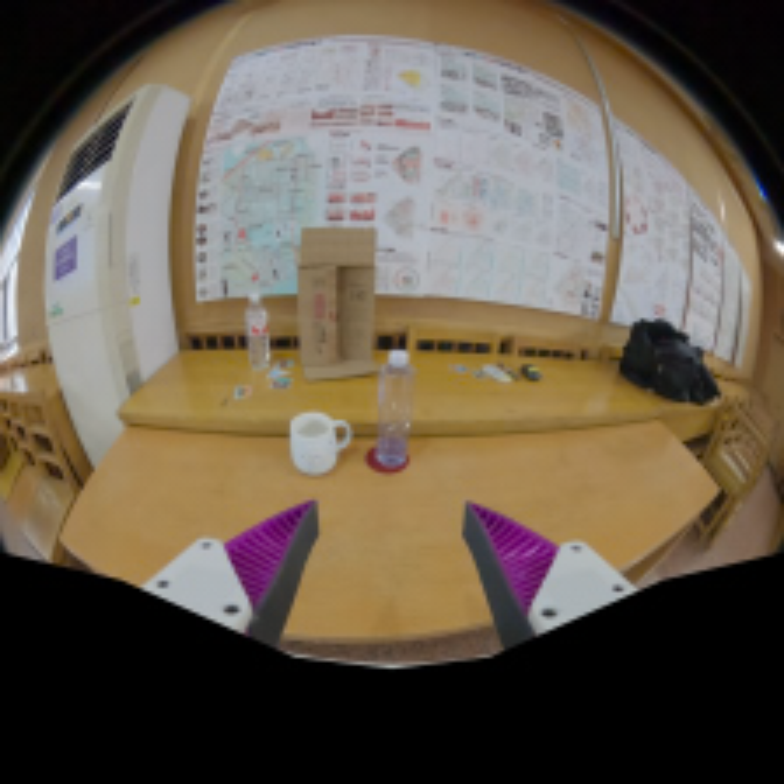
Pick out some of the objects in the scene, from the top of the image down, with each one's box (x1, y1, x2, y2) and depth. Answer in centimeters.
1. cardboard box: [298, 228, 378, 382], 78.0 cm
2. clear plastic bottle: [245, 290, 270, 371], 79.6 cm
3. wooden chair: [374, 322, 410, 350], 111.0 cm
4. wooden chair: [406, 326, 500, 354], 109.0 cm
5. wooden chair: [500, 336, 592, 360], 113.8 cm
6. wooden chair: [598, 343, 623, 360], 122.9 cm
7. clear plastic bottle: [374, 350, 413, 469], 52.1 cm
8. white mug: [290, 413, 354, 476], 52.3 cm

